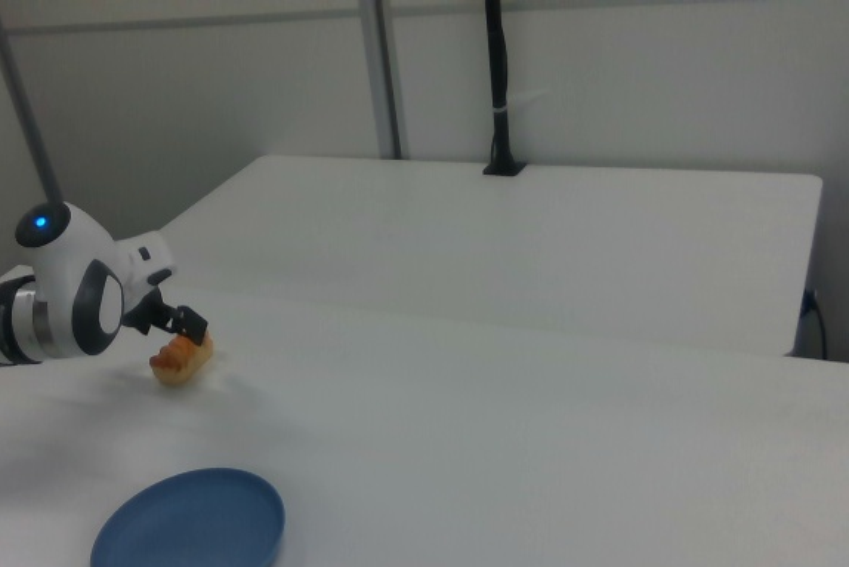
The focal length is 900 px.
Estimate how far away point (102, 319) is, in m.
1.050
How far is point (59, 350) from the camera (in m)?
1.045
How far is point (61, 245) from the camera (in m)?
1.024
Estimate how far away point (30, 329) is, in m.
1.034
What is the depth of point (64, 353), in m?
1.050
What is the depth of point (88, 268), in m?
1.052
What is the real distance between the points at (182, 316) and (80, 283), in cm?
21.4
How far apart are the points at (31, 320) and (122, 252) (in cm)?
15.7
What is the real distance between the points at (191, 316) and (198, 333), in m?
0.032
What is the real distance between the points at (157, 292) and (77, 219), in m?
0.205
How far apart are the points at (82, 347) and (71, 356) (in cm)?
2.6
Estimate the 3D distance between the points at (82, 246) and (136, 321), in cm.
19.0
